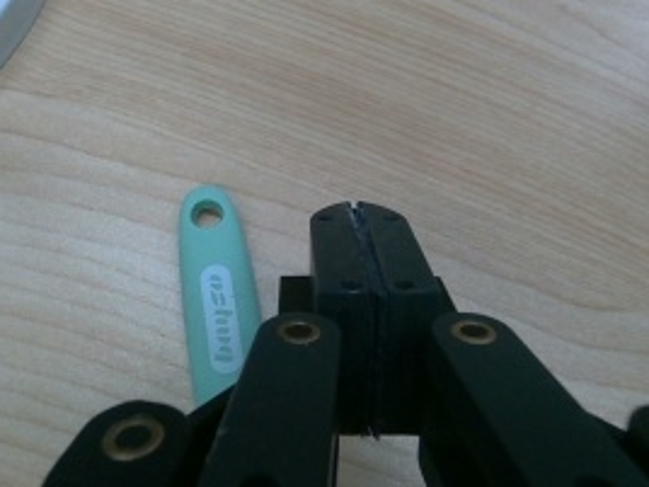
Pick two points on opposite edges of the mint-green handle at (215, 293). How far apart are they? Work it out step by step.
Physical size: about 1.7 cm
Edge pixels: (182, 297), (254, 289)
Size in pixels = sqrt((254 - 182)^2 + (297 - 289)^2) = 72 px
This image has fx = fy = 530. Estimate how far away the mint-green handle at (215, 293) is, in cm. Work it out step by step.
Distance from the camera = focal length * physical size / size in pixels = 530 * 1.7 / 72 = 12.5 cm
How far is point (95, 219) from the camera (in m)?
0.134
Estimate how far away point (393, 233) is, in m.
0.093
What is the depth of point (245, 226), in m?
0.136
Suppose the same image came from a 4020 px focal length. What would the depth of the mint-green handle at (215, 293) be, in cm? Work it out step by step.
Distance from the camera = focal length * physical size / size in pixels = 4020 * 1.7 / 72 = 94.9 cm
